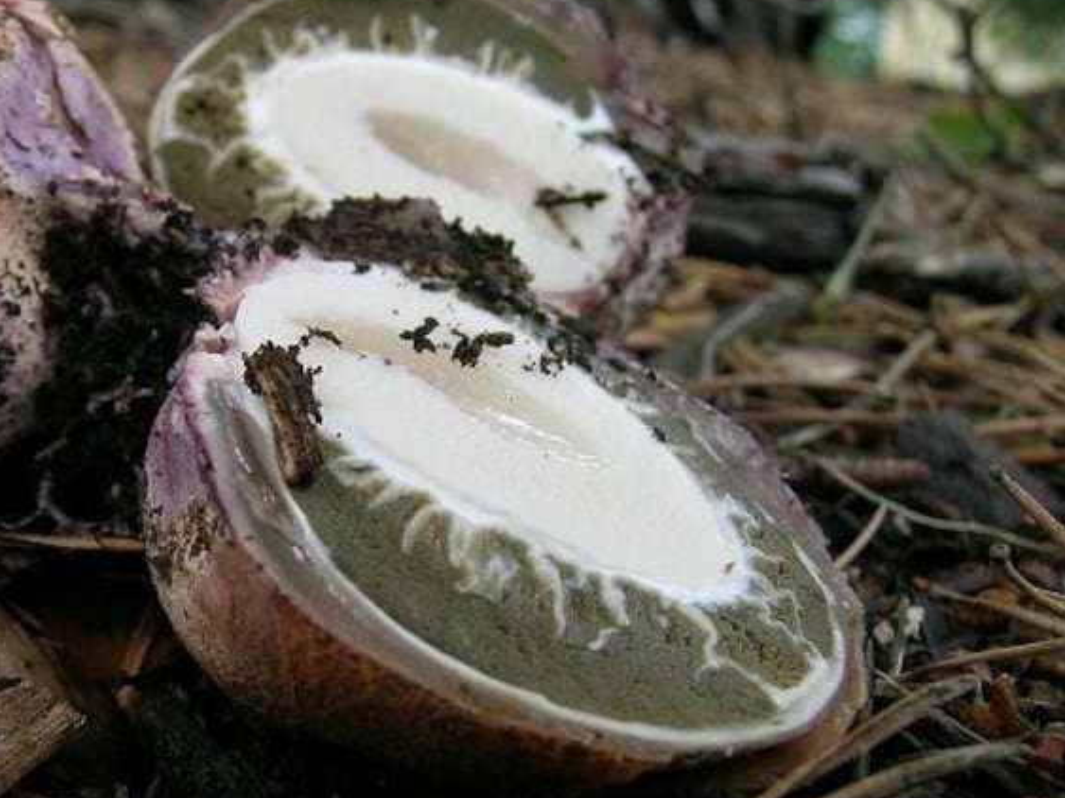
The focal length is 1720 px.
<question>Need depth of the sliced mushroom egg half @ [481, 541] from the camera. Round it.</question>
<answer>11 centimeters</answer>
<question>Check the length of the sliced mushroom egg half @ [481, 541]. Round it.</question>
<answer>5 centimeters</answer>
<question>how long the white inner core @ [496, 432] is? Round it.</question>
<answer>4 centimeters</answer>
